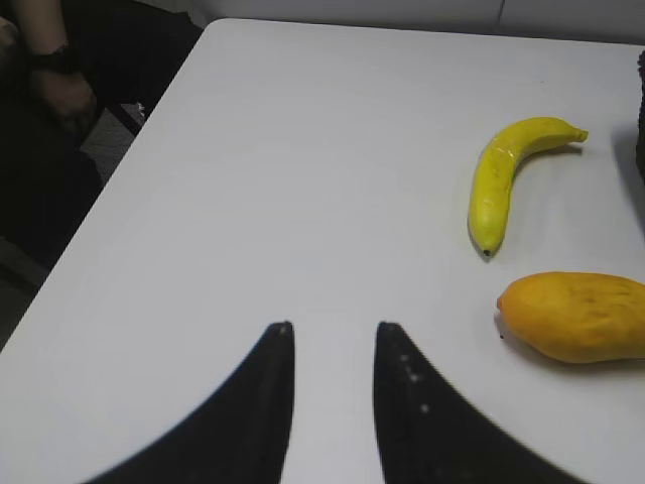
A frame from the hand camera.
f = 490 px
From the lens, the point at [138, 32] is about 0.874 m away.
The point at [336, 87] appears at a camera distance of 0.518 m.
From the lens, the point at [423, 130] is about 0.469 m away.
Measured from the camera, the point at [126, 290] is 0.380 m away.
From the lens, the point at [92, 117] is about 0.940 m away.
